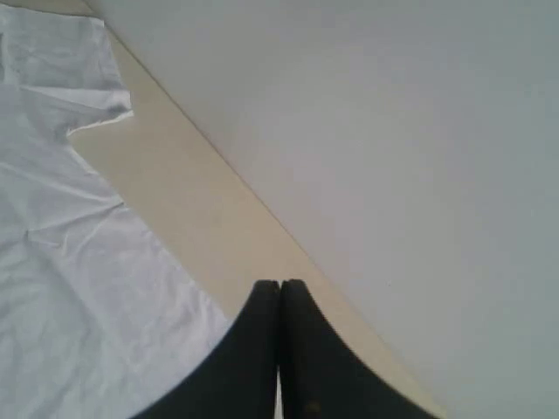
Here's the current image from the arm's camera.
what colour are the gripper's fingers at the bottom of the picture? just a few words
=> black or very dark
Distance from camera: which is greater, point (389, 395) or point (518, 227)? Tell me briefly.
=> It would be point (518, 227).
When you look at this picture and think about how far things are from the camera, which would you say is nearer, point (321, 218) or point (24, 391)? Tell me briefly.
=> Point (24, 391) is the nearer one.
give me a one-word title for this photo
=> fabric
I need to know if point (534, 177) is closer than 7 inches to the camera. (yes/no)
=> no
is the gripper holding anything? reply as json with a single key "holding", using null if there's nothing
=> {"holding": null}
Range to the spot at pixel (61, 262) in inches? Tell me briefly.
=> That's 17.1 inches.
